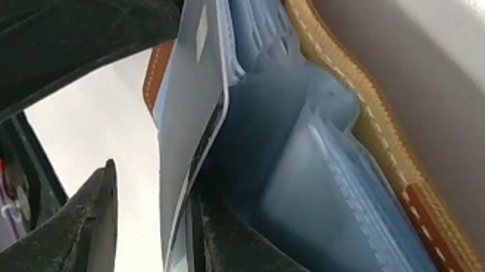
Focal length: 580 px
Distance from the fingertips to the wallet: 5.4 centimetres.
